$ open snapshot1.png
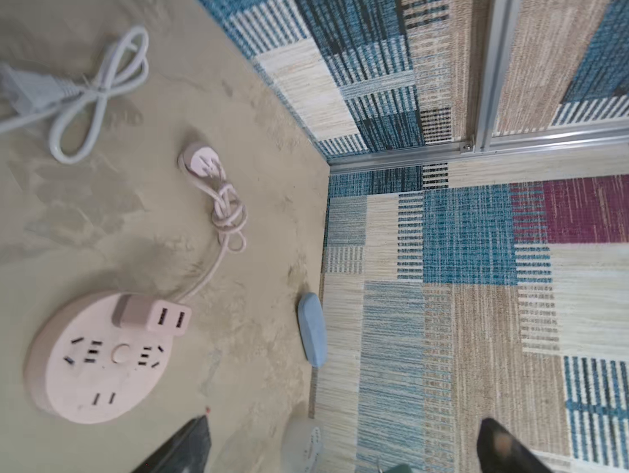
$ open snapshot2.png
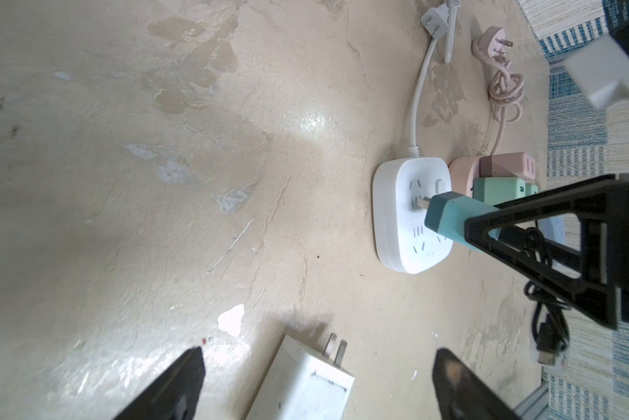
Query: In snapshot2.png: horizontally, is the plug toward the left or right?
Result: Right
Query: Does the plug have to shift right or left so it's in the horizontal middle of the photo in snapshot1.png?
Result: Right
